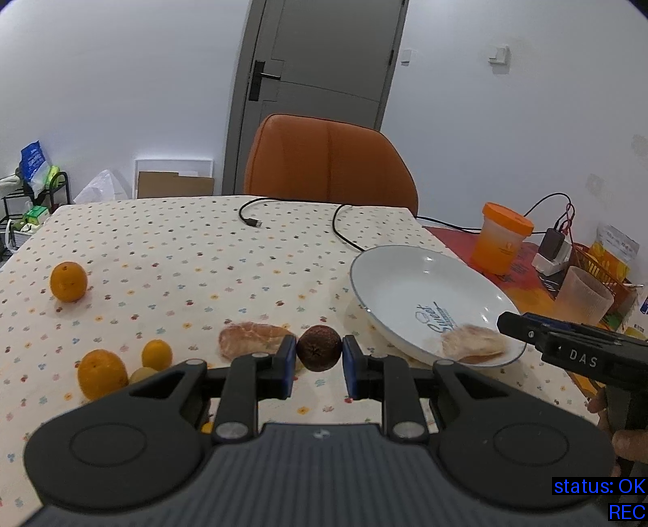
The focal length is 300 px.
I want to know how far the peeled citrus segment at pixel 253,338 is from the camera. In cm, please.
23
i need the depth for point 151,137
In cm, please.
133
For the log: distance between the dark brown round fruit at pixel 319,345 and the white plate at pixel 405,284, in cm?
23
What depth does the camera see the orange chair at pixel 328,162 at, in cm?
70
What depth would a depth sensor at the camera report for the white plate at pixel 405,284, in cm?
35
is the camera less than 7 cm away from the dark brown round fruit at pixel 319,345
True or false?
false
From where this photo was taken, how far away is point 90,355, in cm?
15
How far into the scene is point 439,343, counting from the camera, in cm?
28
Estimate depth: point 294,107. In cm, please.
148
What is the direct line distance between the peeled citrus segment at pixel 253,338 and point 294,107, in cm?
158
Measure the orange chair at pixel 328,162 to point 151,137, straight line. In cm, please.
122
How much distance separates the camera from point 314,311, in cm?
29
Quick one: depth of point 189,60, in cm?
118
